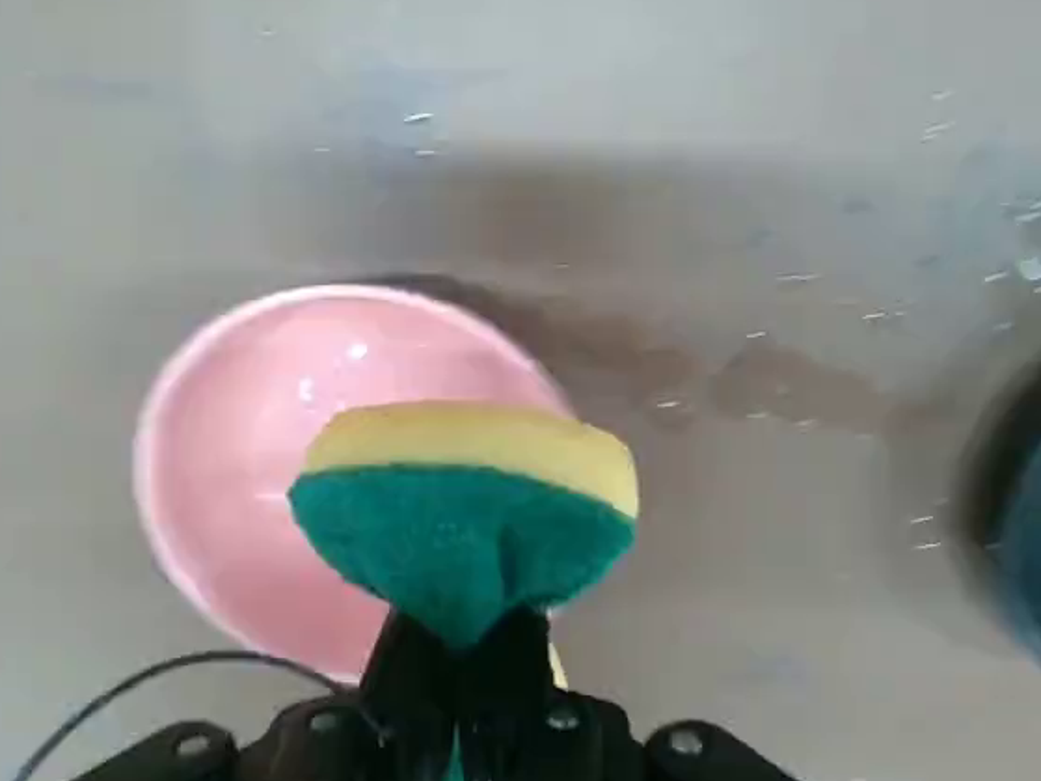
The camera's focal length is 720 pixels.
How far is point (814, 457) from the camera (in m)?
0.265
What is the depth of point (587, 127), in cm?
22.4
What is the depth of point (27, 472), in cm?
27.6
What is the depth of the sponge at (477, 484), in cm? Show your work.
Physical size ≈ 4.6 cm
Edge pixels: (398, 608), (525, 410)
Size in pixels = √((525 − 398)² + (608 − 410)²) = 235 px
Distance from the camera = focal length × physical size / size in pixels = 720 × 4.6 / 235 = 14.1 cm
